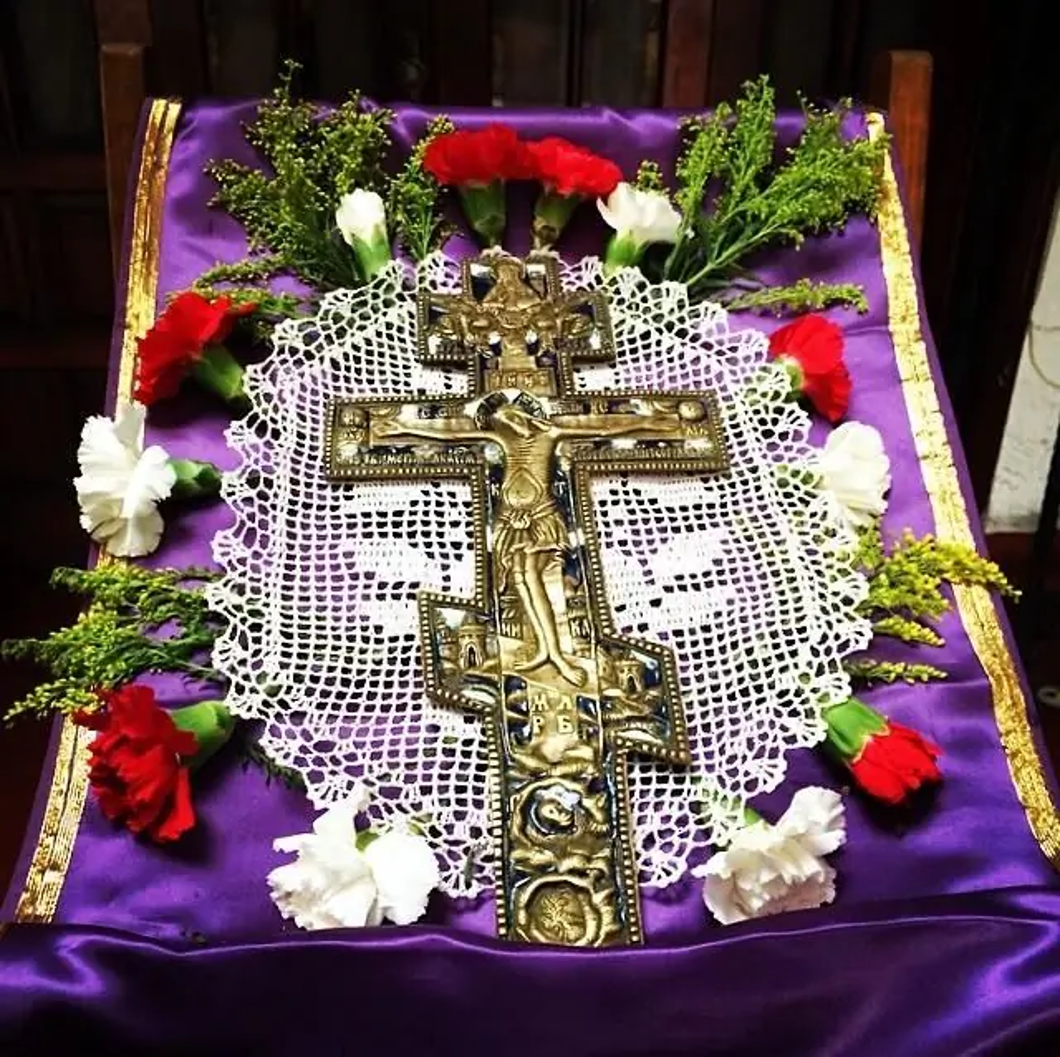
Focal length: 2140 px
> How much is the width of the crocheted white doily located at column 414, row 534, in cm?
about 29.9 cm
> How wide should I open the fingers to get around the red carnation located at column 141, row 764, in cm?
about 6.6 cm
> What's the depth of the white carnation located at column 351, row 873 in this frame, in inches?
about 34.2 in
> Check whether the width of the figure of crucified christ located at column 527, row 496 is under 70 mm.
no
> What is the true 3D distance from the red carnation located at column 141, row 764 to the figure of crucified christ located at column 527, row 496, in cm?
about 23.7 cm
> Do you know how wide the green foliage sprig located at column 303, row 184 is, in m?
about 0.091 m
